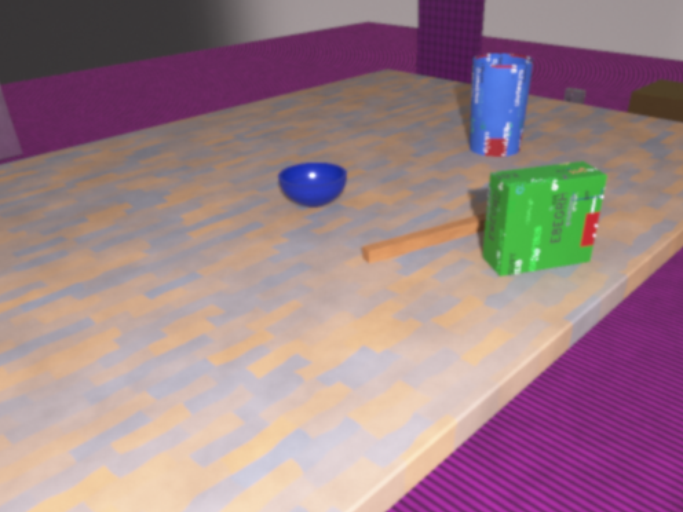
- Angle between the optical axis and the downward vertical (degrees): 62
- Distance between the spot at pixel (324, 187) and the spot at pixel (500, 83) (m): 0.30
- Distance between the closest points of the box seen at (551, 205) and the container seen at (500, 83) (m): 0.28
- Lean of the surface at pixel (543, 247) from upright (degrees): 0
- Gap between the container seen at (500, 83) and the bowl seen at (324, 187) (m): 0.24
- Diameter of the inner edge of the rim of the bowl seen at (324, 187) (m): 0.07
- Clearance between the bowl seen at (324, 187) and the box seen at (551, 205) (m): 0.20
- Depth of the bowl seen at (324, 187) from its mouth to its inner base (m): 0.03
